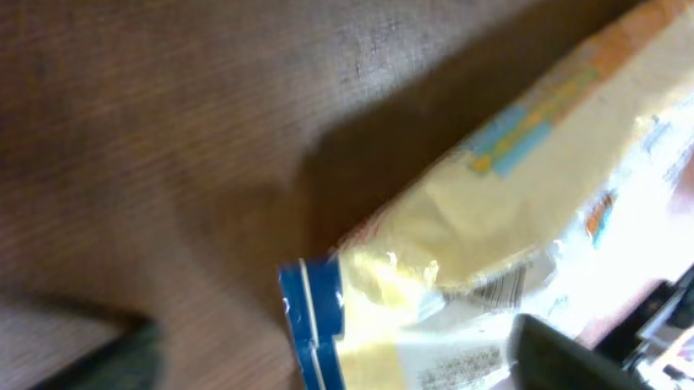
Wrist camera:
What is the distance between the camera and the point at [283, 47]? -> About 8.1 cm.
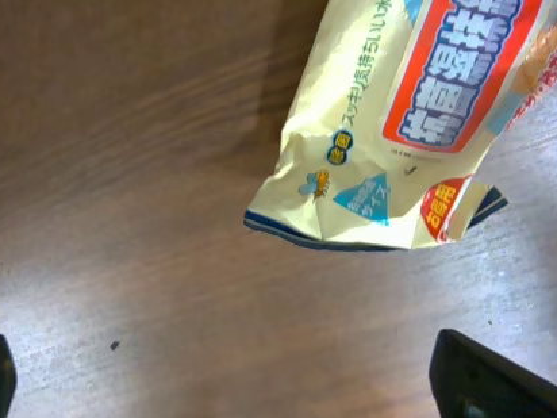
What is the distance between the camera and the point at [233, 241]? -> About 28.7 cm.
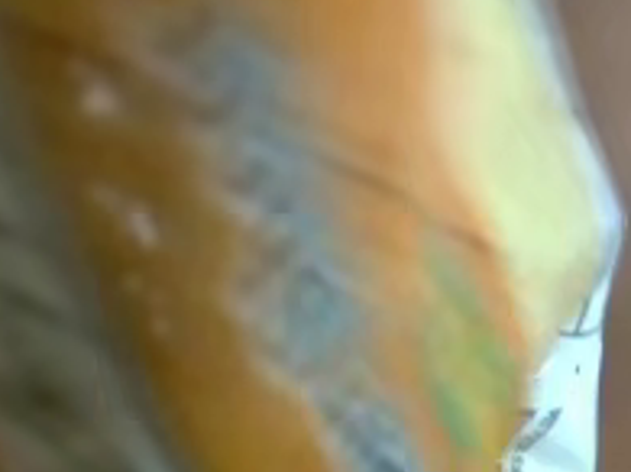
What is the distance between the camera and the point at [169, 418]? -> About 19.0 cm.
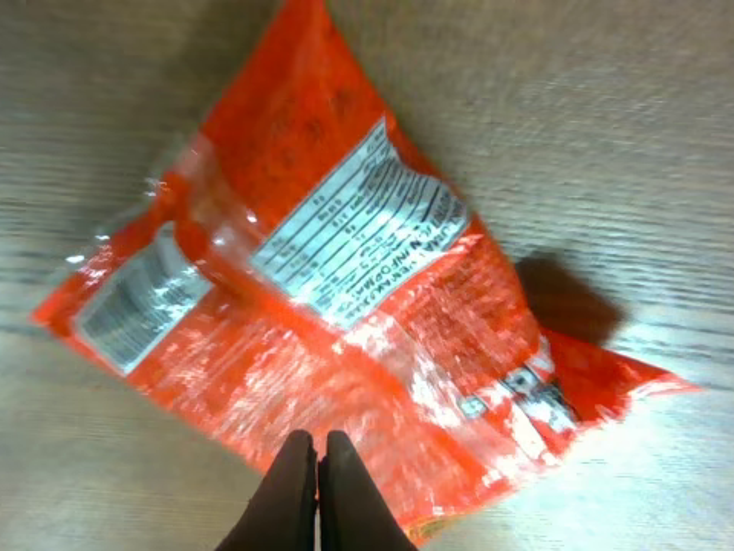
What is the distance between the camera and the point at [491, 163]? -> About 13.5 cm.
